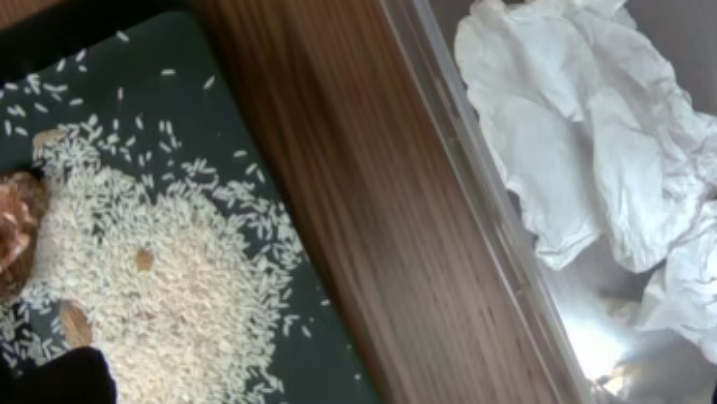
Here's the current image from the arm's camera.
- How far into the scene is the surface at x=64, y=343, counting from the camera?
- 13.5 in
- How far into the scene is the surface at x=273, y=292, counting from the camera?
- 13.0 in
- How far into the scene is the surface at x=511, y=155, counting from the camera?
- 11.1 in
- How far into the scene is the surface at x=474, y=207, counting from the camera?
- 12.6 in
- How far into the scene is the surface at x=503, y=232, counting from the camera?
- 12.6 in
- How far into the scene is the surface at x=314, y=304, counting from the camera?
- 13.0 in
